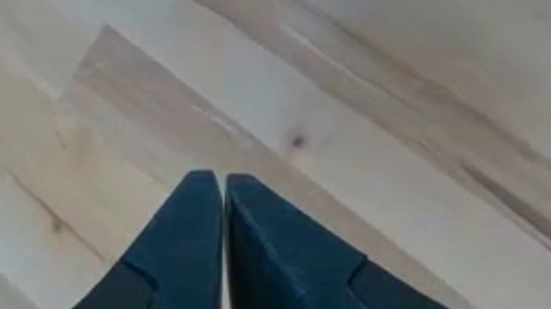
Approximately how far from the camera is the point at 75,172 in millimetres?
303

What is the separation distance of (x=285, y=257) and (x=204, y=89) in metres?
0.21

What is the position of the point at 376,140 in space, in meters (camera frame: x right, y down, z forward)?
(0.037, -0.006, 0.271)

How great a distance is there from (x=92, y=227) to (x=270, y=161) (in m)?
0.09

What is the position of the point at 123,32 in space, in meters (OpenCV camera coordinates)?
(-0.064, -0.051, 0.282)

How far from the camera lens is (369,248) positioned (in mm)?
282

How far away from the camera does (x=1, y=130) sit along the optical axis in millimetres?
306

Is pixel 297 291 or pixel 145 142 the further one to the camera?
pixel 145 142

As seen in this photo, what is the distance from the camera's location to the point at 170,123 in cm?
28.8

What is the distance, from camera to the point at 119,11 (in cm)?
28.0

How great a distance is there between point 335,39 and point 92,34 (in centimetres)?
10.3

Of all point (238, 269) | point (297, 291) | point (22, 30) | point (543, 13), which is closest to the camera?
point (297, 291)

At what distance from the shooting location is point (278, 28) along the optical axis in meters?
0.27

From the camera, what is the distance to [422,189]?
0.27 metres

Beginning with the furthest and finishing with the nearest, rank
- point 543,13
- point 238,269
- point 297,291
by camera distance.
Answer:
point 543,13, point 238,269, point 297,291

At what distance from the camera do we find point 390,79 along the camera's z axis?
0.868ft

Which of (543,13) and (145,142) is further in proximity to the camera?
(145,142)

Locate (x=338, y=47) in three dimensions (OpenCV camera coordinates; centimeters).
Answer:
(2.3, -4.1, 26.5)

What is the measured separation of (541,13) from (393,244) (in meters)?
0.10

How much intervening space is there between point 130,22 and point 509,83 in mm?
147

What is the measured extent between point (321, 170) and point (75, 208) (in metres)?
0.11

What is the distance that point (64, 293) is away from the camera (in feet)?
1.05

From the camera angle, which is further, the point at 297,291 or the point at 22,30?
the point at 22,30
